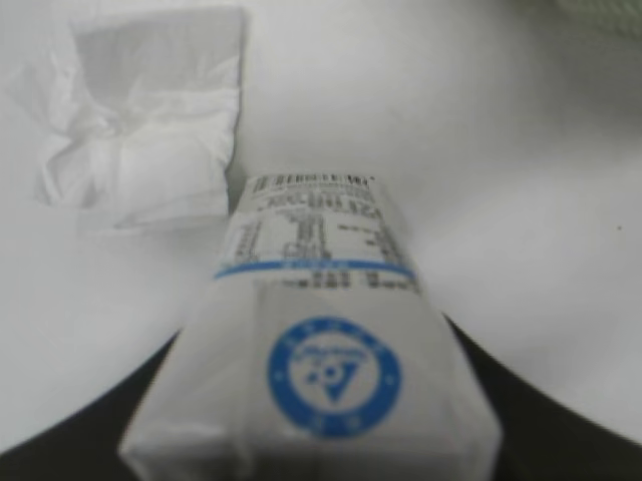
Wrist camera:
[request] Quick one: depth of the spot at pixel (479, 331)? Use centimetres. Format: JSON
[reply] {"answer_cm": 16.1}
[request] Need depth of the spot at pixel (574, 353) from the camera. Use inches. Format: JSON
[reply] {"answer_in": 6.4}
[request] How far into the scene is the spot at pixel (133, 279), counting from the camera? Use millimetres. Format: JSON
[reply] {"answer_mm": 160}
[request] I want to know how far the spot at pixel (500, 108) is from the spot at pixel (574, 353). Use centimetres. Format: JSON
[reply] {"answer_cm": 8.4}
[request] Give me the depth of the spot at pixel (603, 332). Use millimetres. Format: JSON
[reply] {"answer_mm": 159}
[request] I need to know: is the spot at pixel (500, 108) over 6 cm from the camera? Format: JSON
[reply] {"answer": true}
